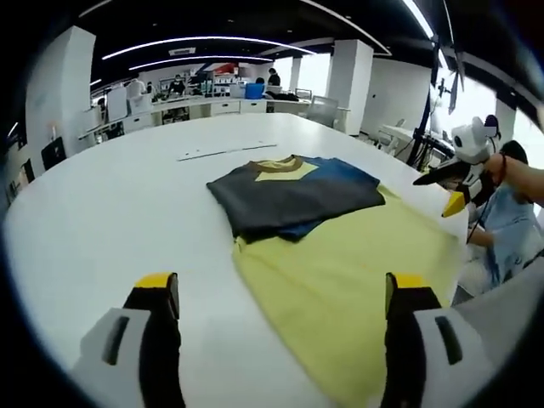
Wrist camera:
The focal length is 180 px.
(1) please estimate depth for the surface at (x=246, y=182)
Report lengths in m. Leave out the unit.
Solution: 0.331
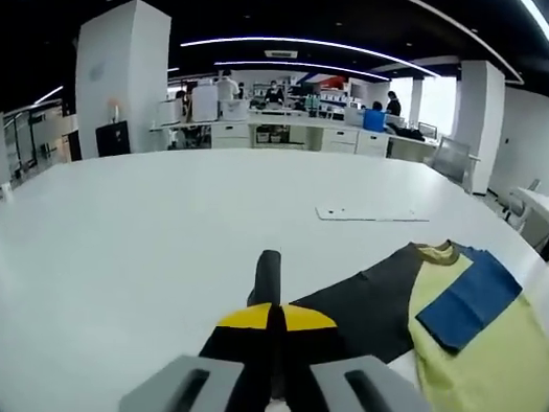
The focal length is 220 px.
(2) please estimate depth for the surface at (x=363, y=56)
Report lengths in m. Leave out the unit.
Solution: 4.614
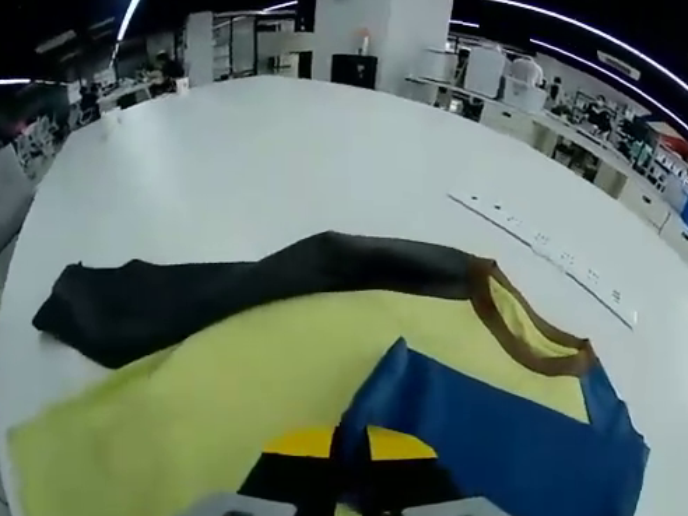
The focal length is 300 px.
(3) please estimate depth for the surface at (x=481, y=323)
Report lengths in m. Leave out the unit.
Solution: 0.197
